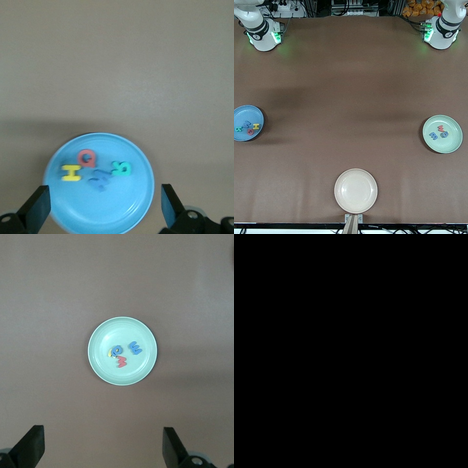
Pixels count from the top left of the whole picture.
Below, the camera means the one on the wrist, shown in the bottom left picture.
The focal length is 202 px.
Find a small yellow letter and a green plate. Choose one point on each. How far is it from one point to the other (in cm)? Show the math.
Small yellow letter: at (109, 353), depth ≈ 60.1 cm
Green plate: at (130, 372), depth ≈ 60.6 cm
Offset in the image plane ≈ 8.2 cm
Depth offset = 60.6 − 60.1 = 0.5 cm
Total distance = √(offset in the image plane² + depth offset²) = √(8.2² + 0.5²) = 8.2 cm
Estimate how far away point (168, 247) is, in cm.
56.8
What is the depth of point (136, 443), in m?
0.647
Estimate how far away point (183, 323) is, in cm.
59.7
